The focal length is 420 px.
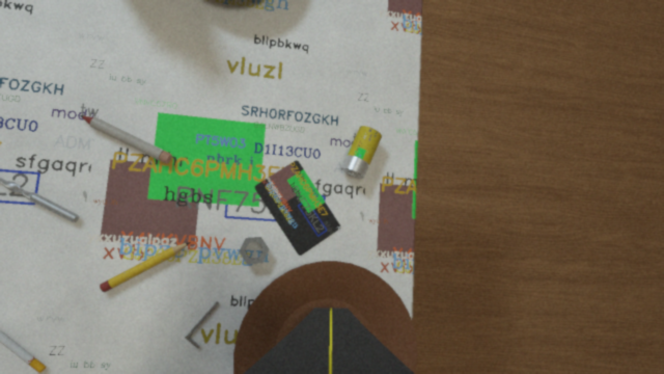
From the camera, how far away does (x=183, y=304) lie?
1.333 ft

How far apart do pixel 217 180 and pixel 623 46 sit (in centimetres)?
166.9

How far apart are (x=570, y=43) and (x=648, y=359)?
1.092m

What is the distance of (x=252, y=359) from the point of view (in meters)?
0.399

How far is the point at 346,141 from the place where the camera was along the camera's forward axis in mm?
457

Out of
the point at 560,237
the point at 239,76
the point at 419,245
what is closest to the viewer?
the point at 239,76

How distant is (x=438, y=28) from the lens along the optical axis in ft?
4.546

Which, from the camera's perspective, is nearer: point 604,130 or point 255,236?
point 255,236

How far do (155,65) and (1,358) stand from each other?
302 millimetres

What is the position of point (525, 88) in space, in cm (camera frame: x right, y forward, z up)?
(65.1, 142.0, 33.0)

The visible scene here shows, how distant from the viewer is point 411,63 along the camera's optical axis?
0.482 metres

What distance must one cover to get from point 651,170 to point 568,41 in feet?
1.765

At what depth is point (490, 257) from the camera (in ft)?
4.339

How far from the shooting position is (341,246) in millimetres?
442

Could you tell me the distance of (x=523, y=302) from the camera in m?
1.325

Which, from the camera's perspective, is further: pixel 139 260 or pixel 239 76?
pixel 239 76

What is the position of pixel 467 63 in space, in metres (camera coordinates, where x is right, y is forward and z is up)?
(0.446, 1.390, 0.405)

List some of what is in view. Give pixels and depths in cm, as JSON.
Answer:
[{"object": "plate", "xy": [325, 292], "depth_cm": 42.6}, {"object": "hex key", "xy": [198, 324], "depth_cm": 40.4}, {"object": "card", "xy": [298, 207], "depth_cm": 43.8}, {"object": "nut", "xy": [260, 257], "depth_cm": 41.2}, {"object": "pen", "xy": [141, 267], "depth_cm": 39.5}, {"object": "battery", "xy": [361, 152], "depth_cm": 43.1}]
